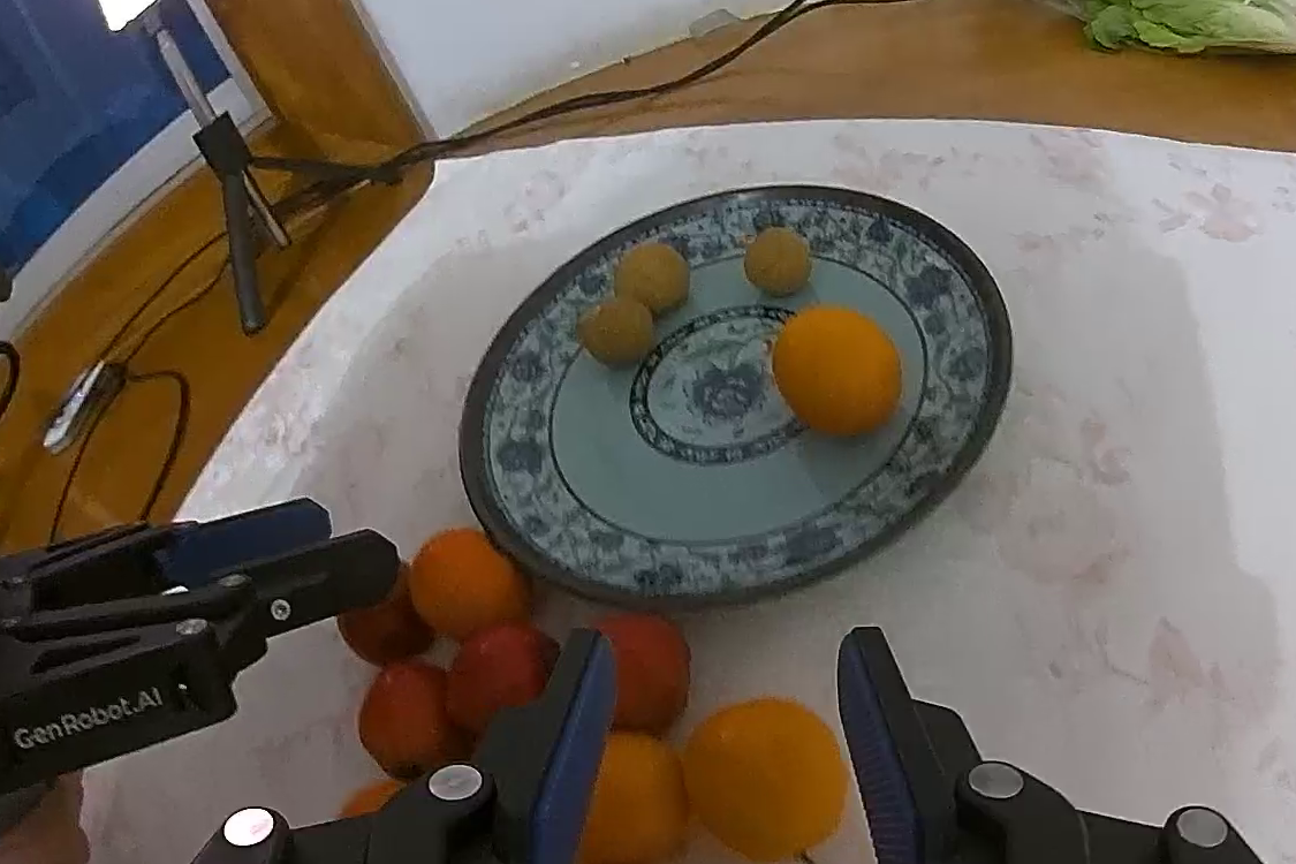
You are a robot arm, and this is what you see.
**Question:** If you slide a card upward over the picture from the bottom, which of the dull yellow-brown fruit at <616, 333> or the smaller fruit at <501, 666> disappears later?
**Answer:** the dull yellow-brown fruit

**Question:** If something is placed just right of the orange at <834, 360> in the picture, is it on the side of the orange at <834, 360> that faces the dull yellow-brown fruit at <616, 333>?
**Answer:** no

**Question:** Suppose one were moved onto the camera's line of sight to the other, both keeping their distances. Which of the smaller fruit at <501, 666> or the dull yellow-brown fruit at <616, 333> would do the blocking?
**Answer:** the smaller fruit

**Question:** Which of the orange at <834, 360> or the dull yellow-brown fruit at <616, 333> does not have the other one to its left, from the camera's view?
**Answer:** the dull yellow-brown fruit

